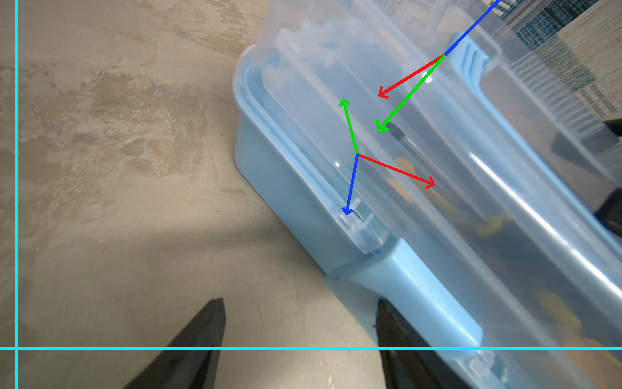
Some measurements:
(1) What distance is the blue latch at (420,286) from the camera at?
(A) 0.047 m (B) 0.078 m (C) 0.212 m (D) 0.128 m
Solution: B
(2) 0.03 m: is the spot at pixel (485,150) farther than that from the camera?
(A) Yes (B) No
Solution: A
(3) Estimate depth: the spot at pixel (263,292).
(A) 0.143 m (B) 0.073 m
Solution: A
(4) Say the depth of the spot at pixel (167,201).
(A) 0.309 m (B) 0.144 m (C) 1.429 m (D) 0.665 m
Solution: B
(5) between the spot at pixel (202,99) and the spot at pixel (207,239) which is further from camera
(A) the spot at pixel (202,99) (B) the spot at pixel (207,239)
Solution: A
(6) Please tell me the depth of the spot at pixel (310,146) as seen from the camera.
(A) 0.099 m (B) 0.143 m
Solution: A
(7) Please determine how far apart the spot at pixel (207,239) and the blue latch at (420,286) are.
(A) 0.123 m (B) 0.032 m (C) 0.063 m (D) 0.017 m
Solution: A
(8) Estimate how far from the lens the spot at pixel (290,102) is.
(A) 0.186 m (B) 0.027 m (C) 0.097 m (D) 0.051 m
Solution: C
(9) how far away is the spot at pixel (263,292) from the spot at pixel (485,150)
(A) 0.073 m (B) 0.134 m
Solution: B
